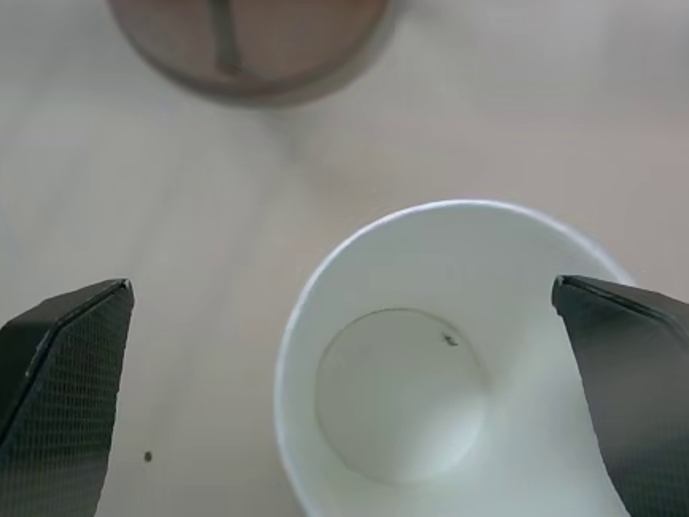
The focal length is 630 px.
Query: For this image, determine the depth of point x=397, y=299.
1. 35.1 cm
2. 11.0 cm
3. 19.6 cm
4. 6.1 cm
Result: 3
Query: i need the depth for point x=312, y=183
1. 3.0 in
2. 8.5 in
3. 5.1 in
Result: 2
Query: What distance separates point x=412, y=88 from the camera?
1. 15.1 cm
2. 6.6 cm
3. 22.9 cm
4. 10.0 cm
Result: 3
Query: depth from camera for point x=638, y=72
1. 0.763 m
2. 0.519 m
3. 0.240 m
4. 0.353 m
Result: 3
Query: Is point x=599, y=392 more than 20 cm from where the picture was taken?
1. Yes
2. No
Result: 2
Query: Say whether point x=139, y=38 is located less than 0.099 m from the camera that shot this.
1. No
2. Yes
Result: 1
